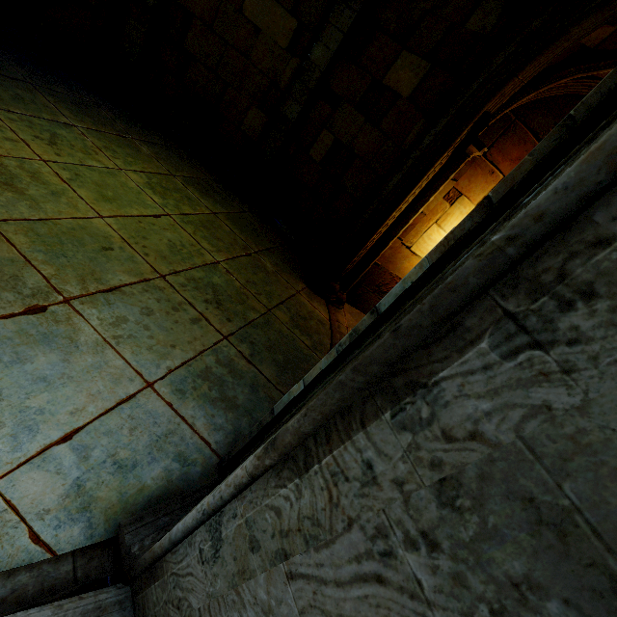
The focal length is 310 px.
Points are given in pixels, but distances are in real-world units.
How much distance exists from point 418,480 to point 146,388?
2692 mm

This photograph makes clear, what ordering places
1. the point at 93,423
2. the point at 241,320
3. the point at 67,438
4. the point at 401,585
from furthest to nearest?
the point at 241,320 → the point at 93,423 → the point at 67,438 → the point at 401,585

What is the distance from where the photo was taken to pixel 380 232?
5.64 metres

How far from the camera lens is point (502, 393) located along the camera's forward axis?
1.87 ft

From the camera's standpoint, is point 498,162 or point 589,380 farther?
point 498,162

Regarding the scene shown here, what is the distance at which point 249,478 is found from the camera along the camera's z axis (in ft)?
3.34

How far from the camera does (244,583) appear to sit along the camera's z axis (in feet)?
3.33

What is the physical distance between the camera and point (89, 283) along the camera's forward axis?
314 centimetres

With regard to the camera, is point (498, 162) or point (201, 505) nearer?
point (201, 505)

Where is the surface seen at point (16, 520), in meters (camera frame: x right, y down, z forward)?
(-1.66, 1.21, 1.76)

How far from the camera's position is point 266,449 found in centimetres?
97

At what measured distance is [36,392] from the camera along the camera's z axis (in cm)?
223

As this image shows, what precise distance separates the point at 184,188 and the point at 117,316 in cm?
374

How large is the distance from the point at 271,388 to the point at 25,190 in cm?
359

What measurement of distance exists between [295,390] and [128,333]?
195 cm

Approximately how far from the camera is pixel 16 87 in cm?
486

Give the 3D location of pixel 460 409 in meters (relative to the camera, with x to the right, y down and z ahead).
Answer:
(0.30, 0.20, 0.62)

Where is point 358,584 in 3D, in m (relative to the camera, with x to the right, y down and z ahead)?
(0.12, 0.66, 0.73)

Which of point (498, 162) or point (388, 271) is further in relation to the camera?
point (388, 271)

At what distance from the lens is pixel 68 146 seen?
4602mm

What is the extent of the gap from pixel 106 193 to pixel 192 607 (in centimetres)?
484

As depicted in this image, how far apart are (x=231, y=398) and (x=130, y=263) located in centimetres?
204

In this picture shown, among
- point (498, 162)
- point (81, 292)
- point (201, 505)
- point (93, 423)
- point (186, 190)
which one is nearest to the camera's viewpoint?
point (201, 505)
